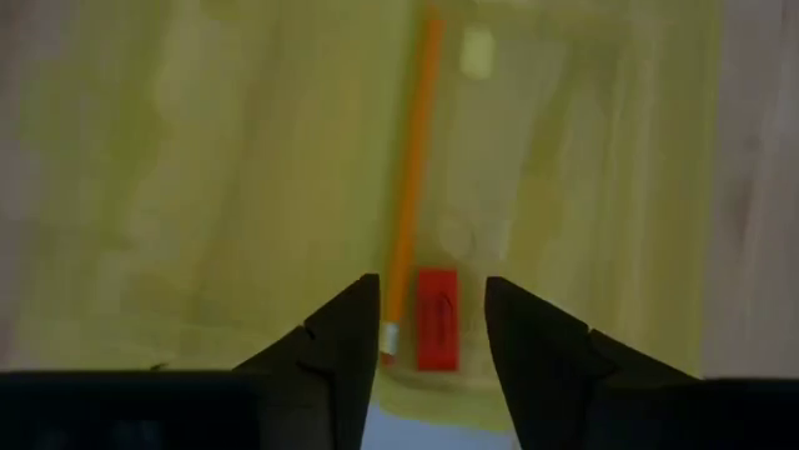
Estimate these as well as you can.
[request] From the red eraser @ [436, 320], which vertical direction in the image leads to the orange pencil @ [408, 188]? Say up or down.
[reply] up
[request] Is a finger opening of 4cm too small for the red eraser @ [436, 320]? (Y/N)
[reply] N
